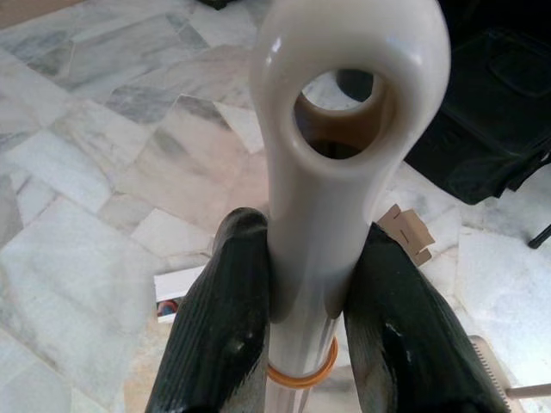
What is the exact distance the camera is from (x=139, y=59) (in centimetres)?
118.5

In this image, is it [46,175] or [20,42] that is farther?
[20,42]

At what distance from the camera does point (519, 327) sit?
81.1 centimetres

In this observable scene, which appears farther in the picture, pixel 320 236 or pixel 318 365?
pixel 318 365

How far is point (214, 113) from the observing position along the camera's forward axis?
3.542 ft

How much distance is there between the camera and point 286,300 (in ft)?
0.266

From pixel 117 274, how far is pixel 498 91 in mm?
1030

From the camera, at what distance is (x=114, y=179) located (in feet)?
3.044

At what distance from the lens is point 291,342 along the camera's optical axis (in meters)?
0.094

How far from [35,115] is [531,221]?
4.754ft

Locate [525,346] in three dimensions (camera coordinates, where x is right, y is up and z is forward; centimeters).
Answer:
(54.7, -31.6, 78.9)

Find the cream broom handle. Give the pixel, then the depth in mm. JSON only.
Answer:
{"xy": [331, 207], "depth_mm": 61}

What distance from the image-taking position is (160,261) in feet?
2.690

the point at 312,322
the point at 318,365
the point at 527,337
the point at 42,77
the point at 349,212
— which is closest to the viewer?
the point at 349,212

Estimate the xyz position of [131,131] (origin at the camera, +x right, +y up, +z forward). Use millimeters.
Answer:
(-438, 217, 1018)

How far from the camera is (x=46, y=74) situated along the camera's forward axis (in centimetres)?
111.4

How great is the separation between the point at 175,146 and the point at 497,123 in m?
0.833

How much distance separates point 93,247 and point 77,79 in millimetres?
613
